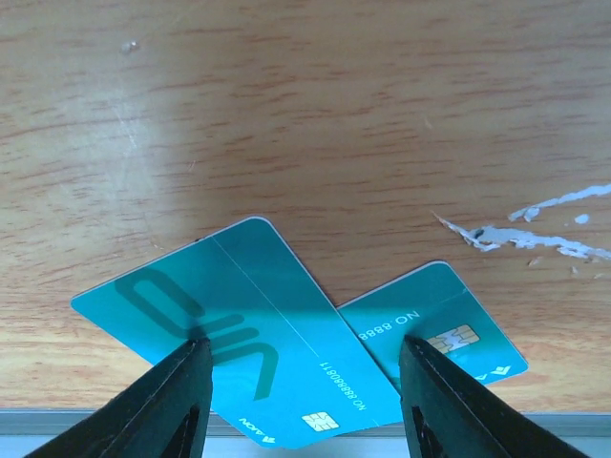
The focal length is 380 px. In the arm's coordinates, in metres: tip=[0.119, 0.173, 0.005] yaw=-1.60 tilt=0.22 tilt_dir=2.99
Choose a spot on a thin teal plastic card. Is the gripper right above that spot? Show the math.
Thin teal plastic card: at (298, 382)
Going straight down, the gripper lands at: (305, 355)
Gap right in the image ≈ -0.002 m
Gap up in the image ≈ -0.013 m
Image right, in the arm's axes = (cos(yaw), sin(yaw)) = (cos(-1.60), sin(-1.60)) = (-0.029, -1.000)
Image up, in the arm's axes = (-sin(yaw), cos(yaw)) = (1.000, -0.029)
Move = gap right × image right + gap up × image up = -0.002 × (-0.029, -1.000) + (-0.013) × (1.000, -0.029) = (-0.013, 0.002) m
New position = tip + move = (0.119, 0.173) + (-0.013, 0.002) = (0.106, 0.175) m
Length of the move = √((-0.013)² + 0.002²) = 0.013 m
Lined up (within 0.02 m)? 0.013 < 0.02, so yes
